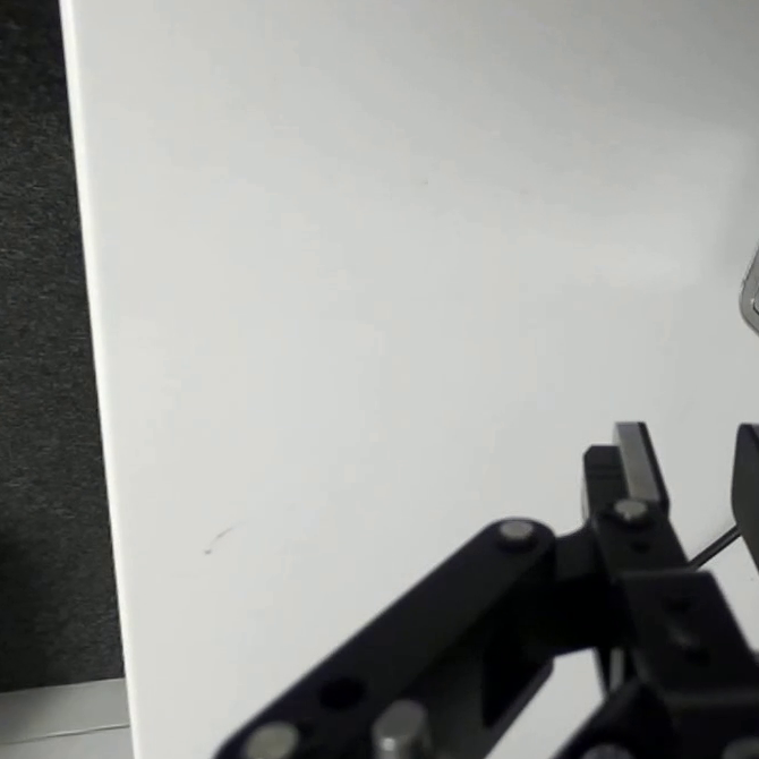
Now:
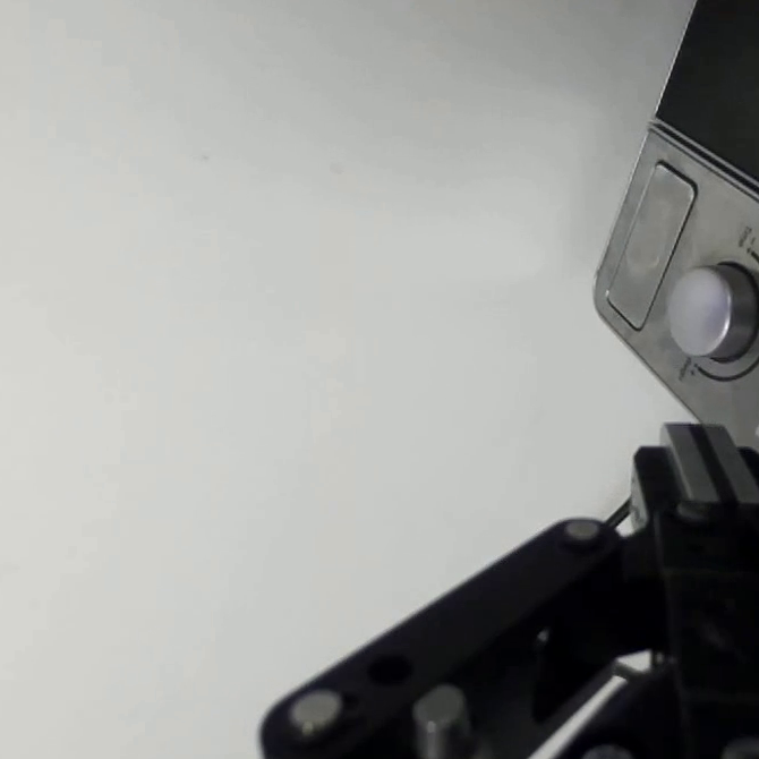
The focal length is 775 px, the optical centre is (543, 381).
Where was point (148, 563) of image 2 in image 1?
[348, 525]
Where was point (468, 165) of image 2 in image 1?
[634, 187]
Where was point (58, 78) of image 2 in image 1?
[326, 123]
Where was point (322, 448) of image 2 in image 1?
[494, 433]
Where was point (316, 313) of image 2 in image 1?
[500, 313]
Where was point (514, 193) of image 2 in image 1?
[672, 211]
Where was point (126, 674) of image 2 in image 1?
[321, 623]
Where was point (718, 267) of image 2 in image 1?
out of view
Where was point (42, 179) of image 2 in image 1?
[306, 201]
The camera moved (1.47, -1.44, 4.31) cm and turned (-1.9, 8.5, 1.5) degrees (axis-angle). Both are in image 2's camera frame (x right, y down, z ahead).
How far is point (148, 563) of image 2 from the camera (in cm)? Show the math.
Match in image 1: (348, 525)
Lens distortion: small
Corrected for the turn = (348, 525) rotated by (1.9, -8.5, -1.5) degrees = (225, 512)
Parallax in x = 225 - 148 = 77 px
Pixels from centre = 225 - 543 = -318 px
Depth = (focal length · move right - pixels from centre · move ahead) / parallax = (775 · 1.47 - (-318) · 4.31) / 77 = (1139.25 - (-1370.58)) / 77 = 2509.83 / 77 = 32.6 cm
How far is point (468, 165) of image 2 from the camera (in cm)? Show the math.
Match in image 1: (634, 187)
Lens distortion: small
Corrected for the turn = (634, 187) rotated by (1.9, -8.5, -1.5) degrees = (513, 160)
Parallax in x = 513 - 468 = 45 px
Pixels from centre = 513 - 543 = -30 px
Depth = (focal length · move right - pixels from centre · move ahead) / parallax = (775 · 1.47 - (-30) · 4.31) / 45 = (1139.25 - (-129.3)) / 45 = 1268.55 / 45 = 28.2 cm
